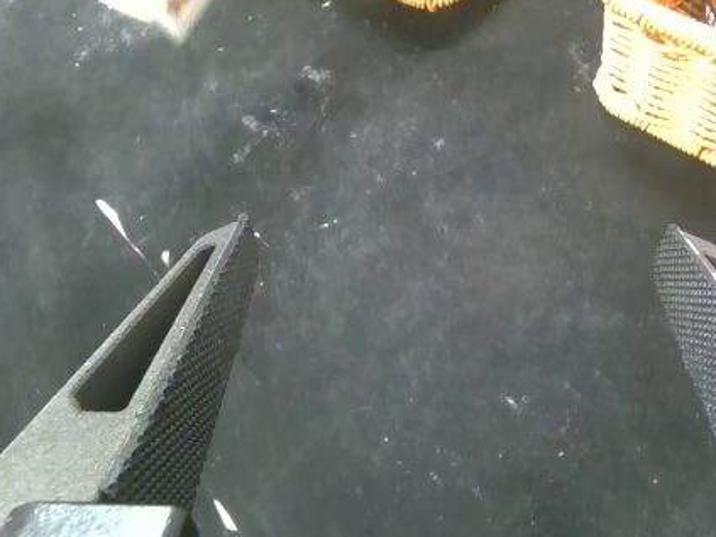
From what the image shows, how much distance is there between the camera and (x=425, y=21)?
34.1 cm

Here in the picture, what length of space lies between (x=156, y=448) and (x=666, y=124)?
9.95 inches

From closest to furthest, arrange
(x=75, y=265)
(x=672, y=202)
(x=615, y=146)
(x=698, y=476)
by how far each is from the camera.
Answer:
(x=698, y=476)
(x=672, y=202)
(x=615, y=146)
(x=75, y=265)

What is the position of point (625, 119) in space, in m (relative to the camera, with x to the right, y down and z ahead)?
(0.133, -0.074, 0.260)

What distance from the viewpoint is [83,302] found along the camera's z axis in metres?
0.340

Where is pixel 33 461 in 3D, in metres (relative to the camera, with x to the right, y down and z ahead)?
(-0.042, 0.025, 0.076)

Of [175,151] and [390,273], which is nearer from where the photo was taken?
[390,273]

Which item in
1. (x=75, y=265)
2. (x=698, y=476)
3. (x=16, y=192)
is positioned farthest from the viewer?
(x=16, y=192)

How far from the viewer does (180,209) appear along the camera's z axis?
34.5cm

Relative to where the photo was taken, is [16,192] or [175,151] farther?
[16,192]

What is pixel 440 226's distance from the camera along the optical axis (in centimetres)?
27.4

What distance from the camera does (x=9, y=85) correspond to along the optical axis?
469 millimetres

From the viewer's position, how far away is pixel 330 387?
0.260 m

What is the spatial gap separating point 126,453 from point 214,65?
1.194 feet

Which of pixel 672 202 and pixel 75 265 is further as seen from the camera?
pixel 75 265

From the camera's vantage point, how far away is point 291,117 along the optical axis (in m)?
0.344

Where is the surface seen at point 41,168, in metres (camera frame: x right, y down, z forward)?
(-0.221, -0.070, 0.409)

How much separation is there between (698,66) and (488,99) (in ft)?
0.375

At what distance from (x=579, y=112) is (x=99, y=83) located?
34.9cm

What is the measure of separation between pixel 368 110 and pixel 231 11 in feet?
0.543

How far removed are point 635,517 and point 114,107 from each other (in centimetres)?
40.8

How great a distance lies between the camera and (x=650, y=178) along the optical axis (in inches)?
9.61

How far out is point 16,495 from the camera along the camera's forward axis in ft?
0.237
